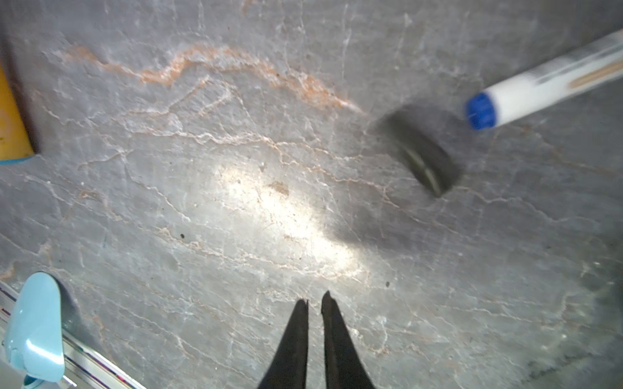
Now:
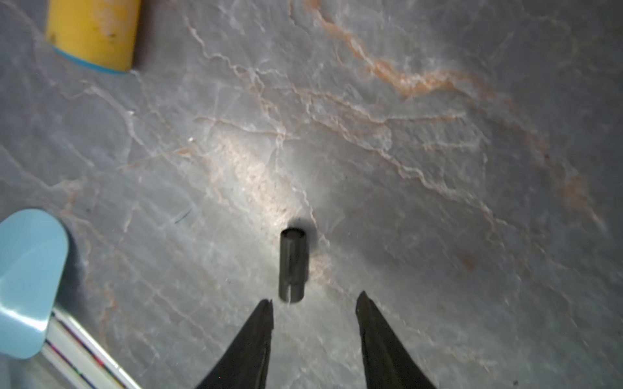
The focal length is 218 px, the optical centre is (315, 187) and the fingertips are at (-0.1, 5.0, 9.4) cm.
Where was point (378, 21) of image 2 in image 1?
[128, 46]
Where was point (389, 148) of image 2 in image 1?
[182, 127]
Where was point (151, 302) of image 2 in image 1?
[120, 315]
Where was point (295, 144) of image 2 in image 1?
[132, 155]
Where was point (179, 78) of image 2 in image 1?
[58, 146]
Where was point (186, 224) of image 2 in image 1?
[108, 245]
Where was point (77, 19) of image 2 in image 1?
out of view
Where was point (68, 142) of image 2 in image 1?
[32, 219]
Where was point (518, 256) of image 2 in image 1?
[311, 166]
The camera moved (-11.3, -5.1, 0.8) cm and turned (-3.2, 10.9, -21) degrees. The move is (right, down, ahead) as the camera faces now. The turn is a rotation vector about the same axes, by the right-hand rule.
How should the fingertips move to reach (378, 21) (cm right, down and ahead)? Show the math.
Match in image 1: (128, 46)
Lens distortion: small
With the camera's turn undone = (128, 46) rotated by (3.2, -10.9, 21) degrees = (117, -83)
Parallax in x = 117 - 378 = -261 px
Pixels from centre = 117 - 315 = -198 px
Depth = (focal length × move right - pixels from centre × move ahead) / parallax = (218 × (-11.3) - (-198) × 0.8) / (-261) = (-2463.4 - (-158.4)) / (-261) = -2305 / (-261) = 8.8 cm
Right of the camera ≈ 2.5 cm
Down from the camera ≈ -6.3 cm
Offset = (right, down, depth) - fingertips = (2.5, -6.3, 8.8) - (-0.1, 5.0, 9.4) = (2.6, -11.3, -0.6) cm
Would closing now pinch that exact spot? no
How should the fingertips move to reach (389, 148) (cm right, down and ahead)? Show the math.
Match in image 1: (182, 127)
Lens distortion: small
With the camera's turn undone = (182, 127) rotated by (3.2, -10.9, 21) degrees = (154, 45)
Parallax in x = 154 - 389 = -235 px
Pixels from centre = 154 - 315 = -161 px
Depth = (focal length × move right - pixels from centre × move ahead) / parallax = (218 × (-11.3) - (-161) × 0.8) / (-235) = (-2463.4 - (-128.8)) / (-235) = -2334.6 / (-235) = 9.9 cm
Right of the camera ≈ 3.4 cm
Down from the camera ≈ -1.6 cm
Offset = (right, down, depth) - fingertips = (3.4, -1.6, 9.9) - (-0.1, 5.0, 9.4) = (3.5, -6.6, 0.5) cm
Would closing now pinch that exact spot? no
